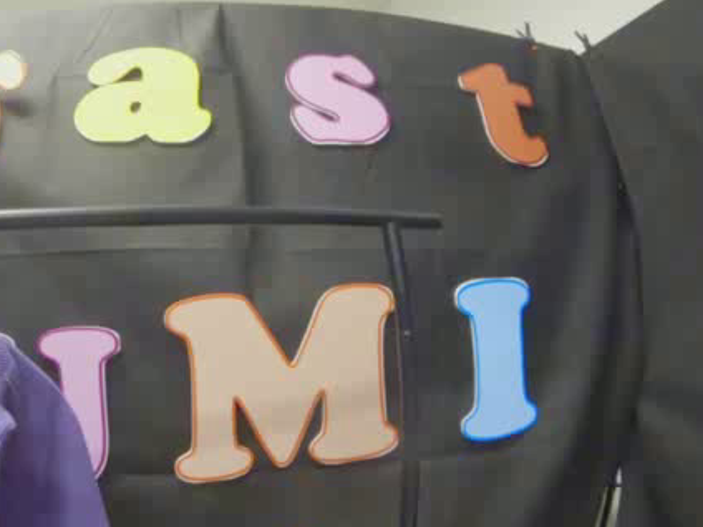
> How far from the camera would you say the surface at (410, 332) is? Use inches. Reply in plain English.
From the lens, the surface at (410, 332) is about 20.0 in away.
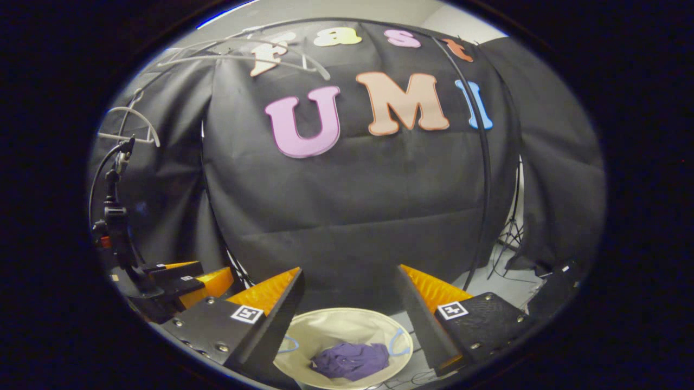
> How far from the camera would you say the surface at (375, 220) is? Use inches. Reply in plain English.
From the lens, the surface at (375, 220) is about 25.7 in away.
